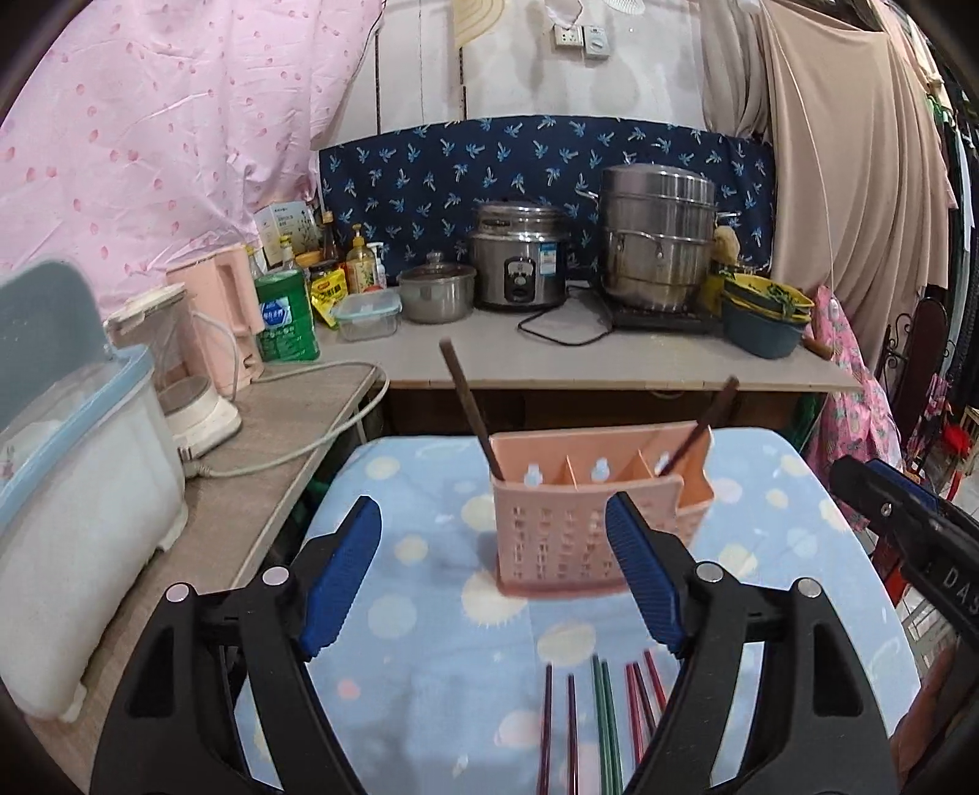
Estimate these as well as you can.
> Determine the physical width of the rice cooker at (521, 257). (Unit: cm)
About 22.6 centimeters.
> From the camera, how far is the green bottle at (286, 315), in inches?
About 24.4 inches.
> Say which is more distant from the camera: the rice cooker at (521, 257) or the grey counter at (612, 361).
The rice cooker.
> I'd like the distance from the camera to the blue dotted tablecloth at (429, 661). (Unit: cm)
About 25.8 centimeters.
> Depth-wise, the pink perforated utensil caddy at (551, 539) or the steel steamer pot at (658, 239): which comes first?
The pink perforated utensil caddy.
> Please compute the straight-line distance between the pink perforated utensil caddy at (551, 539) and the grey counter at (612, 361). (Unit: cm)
About 46.2 centimeters.
